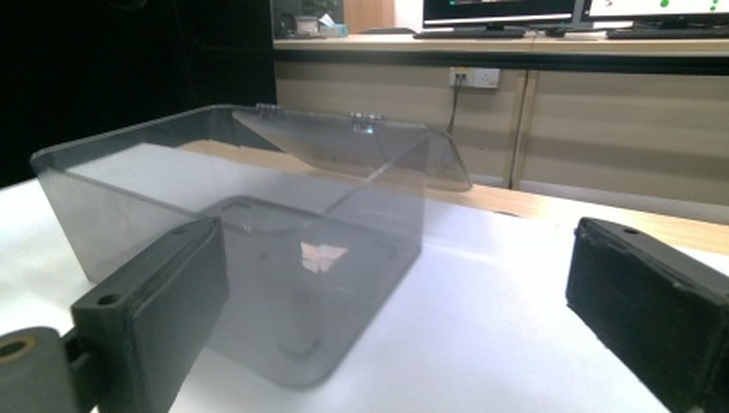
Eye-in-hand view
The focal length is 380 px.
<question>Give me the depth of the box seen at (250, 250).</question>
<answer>16.0 centimeters, roughly.</answer>
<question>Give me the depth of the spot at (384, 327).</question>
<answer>23.0 centimeters, roughly.</answer>
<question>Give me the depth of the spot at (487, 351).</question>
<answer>21.1 centimeters, roughly.</answer>
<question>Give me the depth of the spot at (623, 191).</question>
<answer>130.7 centimeters, roughly.</answer>
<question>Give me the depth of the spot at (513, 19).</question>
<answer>150.0 centimeters, roughly.</answer>
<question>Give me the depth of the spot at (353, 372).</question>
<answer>20.3 centimeters, roughly.</answer>
